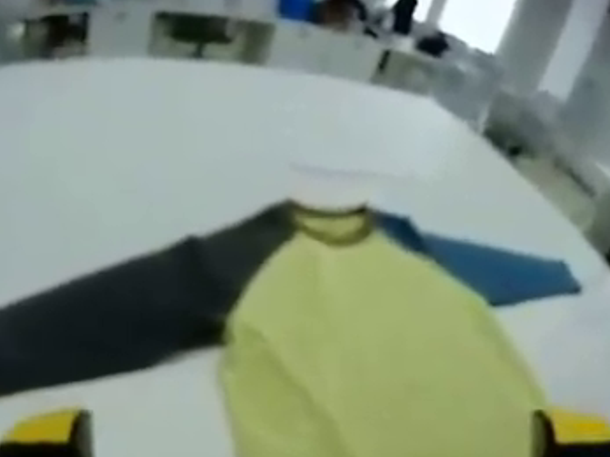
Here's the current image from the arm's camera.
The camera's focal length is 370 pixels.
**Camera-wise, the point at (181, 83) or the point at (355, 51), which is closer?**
The point at (181, 83)

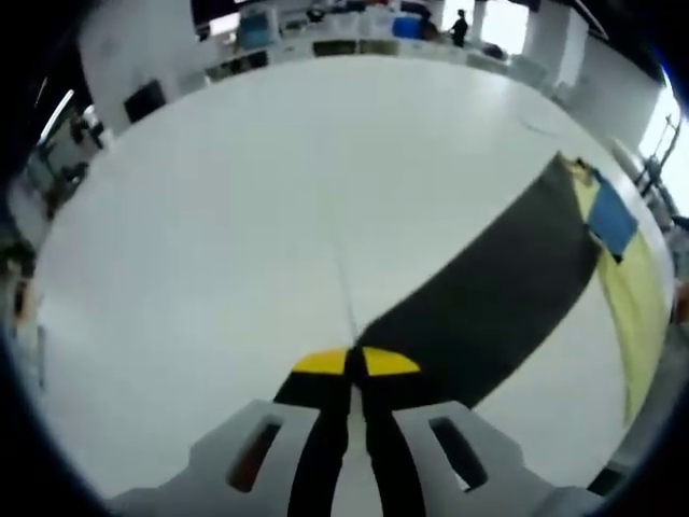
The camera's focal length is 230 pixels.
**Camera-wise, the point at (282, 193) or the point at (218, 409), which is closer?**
The point at (218, 409)

